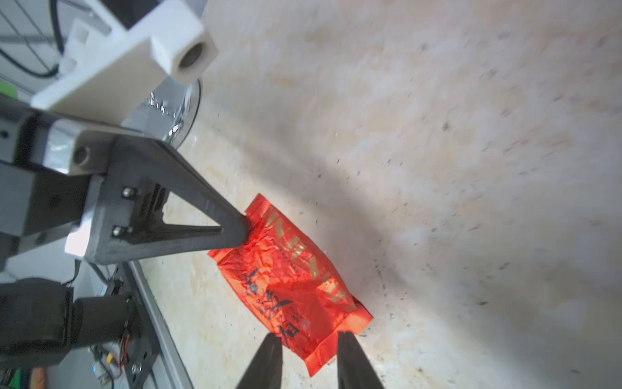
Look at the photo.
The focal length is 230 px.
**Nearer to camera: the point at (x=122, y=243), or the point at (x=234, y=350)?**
The point at (x=122, y=243).

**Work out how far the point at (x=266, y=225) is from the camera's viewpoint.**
14.0 centimeters.

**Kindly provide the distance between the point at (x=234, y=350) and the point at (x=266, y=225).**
16.6 centimeters.

